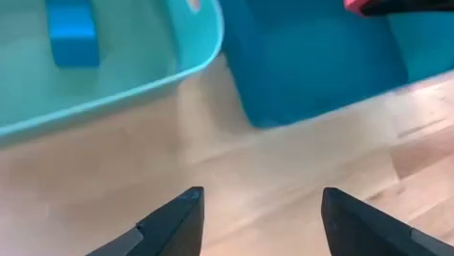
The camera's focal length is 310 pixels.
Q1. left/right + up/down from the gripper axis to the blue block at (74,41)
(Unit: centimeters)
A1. left 12.7 cm / up 5.2 cm

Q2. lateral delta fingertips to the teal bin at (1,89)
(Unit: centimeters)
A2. left 17.8 cm

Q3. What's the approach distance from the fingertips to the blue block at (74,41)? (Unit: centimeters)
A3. 13.3 cm

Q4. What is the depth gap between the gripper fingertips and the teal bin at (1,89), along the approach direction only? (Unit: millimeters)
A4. 121 mm

